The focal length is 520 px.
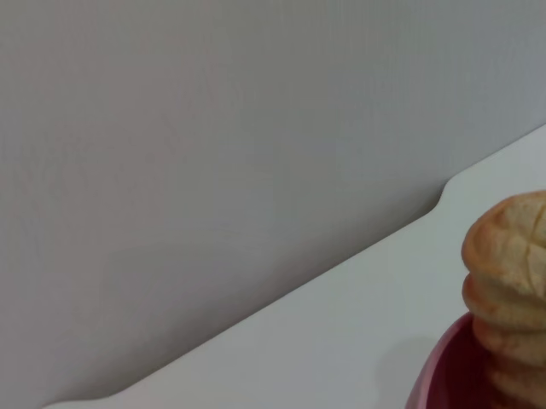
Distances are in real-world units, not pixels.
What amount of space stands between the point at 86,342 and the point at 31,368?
0.127 ft

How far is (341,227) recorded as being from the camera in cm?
46.6

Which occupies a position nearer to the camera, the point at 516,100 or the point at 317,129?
the point at 317,129

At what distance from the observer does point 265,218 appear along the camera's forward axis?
41.3cm

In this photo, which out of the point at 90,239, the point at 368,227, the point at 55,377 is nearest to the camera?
the point at 90,239

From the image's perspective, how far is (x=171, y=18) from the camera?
0.972 feet

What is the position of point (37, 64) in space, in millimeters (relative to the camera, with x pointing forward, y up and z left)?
(273, 74, 119)

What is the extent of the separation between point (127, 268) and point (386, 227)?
251mm

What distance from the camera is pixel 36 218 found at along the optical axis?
31.4 cm

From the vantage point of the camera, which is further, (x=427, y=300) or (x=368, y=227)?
(x=368, y=227)

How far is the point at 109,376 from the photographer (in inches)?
16.09

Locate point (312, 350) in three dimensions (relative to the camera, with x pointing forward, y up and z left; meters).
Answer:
(0.389, -0.108, -0.034)

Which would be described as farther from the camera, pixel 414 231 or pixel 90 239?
pixel 414 231

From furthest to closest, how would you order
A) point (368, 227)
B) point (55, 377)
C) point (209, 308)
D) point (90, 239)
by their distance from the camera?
point (368, 227), point (209, 308), point (55, 377), point (90, 239)

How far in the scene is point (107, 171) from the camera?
0.32 meters

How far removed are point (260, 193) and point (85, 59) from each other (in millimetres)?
163

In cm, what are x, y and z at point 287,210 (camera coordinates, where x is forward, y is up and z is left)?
(42.1, -0.3, -1.7)

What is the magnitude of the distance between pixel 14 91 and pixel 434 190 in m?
0.38

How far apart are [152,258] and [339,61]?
7.67 inches

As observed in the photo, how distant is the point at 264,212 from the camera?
0.41 metres

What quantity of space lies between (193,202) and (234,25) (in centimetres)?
12.3

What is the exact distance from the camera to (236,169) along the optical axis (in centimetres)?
37.3

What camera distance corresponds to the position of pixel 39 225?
317 mm
